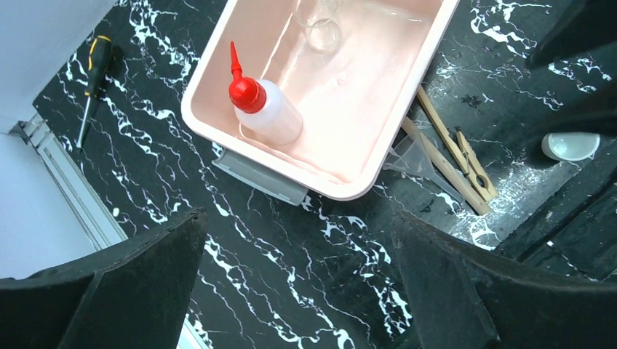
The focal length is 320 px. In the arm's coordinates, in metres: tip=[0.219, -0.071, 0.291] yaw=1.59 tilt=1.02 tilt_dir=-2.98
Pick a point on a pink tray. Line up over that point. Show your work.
Pink tray: pixel (350, 87)
Where the gripper would land: (348, 216)
Error right in the image ≈ 0.006 m
Error up in the image ≈ 0.176 m
Image right, in the arm's axes = (cos(yaw), sin(yaw)) = (cos(1.59), sin(1.59)) = (-0.019, 1.000)
Image up, in the arm's axes = (-sin(yaw), cos(yaw)) = (-1.000, -0.019)
Move = error right × image right + error up × image up = 0.006 × (-0.019, 1.000) + 0.176 × (-1.000, -0.019) = (-0.176, 0.003) m
Target = tip + move = (0.219, -0.071) + (-0.176, 0.003) = (0.043, -0.068) m
Distance to move = √((-0.176)² + 0.003²) = 0.176 m
Lined up before the move (within 0.02 m)? 0.176 ≥ 0.02, so no
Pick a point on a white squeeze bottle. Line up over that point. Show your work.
White squeeze bottle: pixel (266, 113)
Where the gripper would land: (348, 216)
Error right in the image ≈ -0.079 m
Error up in the image ≈ 0.113 m
Image right, in the arm's axes = (cos(yaw), sin(yaw)) = (cos(1.59), sin(1.59)) = (-0.019, 1.000)
Image up, in the arm's axes = (-sin(yaw), cos(yaw)) = (-1.000, -0.019)
Move = error right × image right + error up × image up = -0.079 × (-0.019, 1.000) + 0.113 × (-1.000, -0.019) = (-0.111, -0.081) m
Target = tip + move = (0.219, -0.071) + (-0.111, -0.081) = (0.108, -0.152) m
Distance to move = √((-0.111)² + (-0.081)²) = 0.137 m
Lined up before the move (within 0.02 m)? 0.137 ≥ 0.02, so no
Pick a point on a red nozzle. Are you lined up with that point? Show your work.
Red nozzle: pixel (247, 92)
Where the gripper would land: (348, 216)
Error right in the image ≈ -0.086 m
Error up in the image ≈ 0.122 m
Image right, in the arm's axes = (cos(yaw), sin(yaw)) = (cos(1.59), sin(1.59)) = (-0.019, 1.000)
Image up, in the arm's axes = (-sin(yaw), cos(yaw)) = (-1.000, -0.019)
Move = error right × image right + error up × image up = -0.086 × (-0.019, 1.000) + 0.122 × (-1.000, -0.019) = (-0.120, -0.088) m
Target = tip + move = (0.219, -0.071) + (-0.120, -0.088) = (0.099, -0.159) m
Distance to move = √((-0.120)² + (-0.088)²) = 0.149 m
Lined up (within 0.02 m)? 0.149 ≥ 0.02, so no
